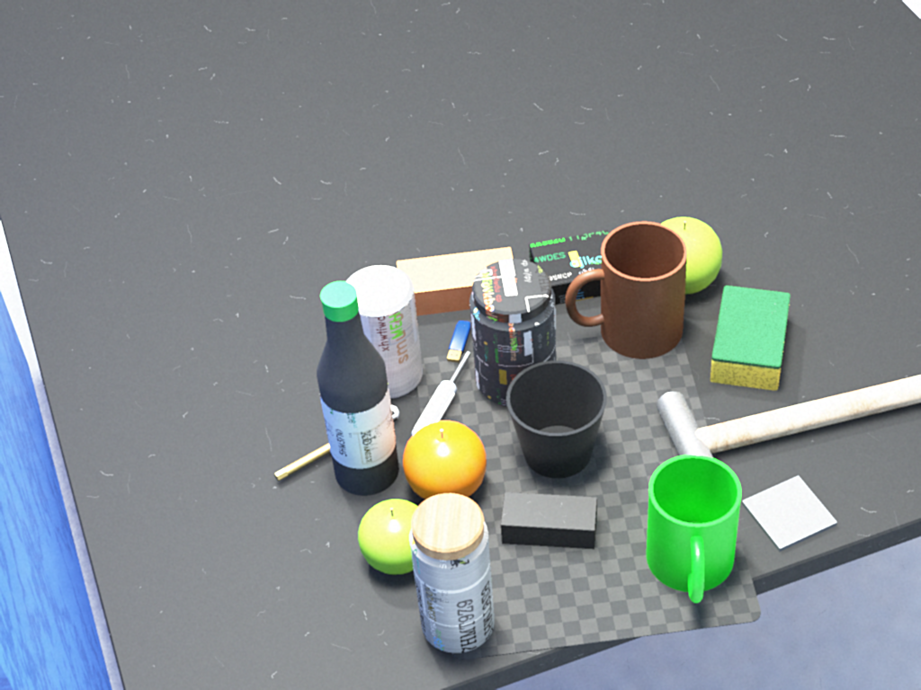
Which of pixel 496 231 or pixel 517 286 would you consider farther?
pixel 496 231

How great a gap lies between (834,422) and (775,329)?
0.11 meters

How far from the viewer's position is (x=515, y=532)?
1408 mm

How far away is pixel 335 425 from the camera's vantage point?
1406mm

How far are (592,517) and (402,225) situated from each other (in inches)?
17.97

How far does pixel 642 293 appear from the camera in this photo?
1.50 metres

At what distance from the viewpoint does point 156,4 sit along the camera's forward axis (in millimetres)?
2026

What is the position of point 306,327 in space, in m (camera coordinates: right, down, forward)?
(-0.155, -0.018, 1.622)

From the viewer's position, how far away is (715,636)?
2098 mm

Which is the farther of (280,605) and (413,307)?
(413,307)

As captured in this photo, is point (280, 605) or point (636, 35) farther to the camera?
point (636, 35)

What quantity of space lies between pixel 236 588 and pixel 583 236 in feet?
1.69

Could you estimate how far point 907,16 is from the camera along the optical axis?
75.55 inches

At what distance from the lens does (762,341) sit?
59.95 inches

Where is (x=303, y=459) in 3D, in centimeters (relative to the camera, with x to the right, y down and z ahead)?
(-14.5, 10.6, 148.8)

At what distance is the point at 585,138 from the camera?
179.8 centimetres

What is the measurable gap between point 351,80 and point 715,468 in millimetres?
762
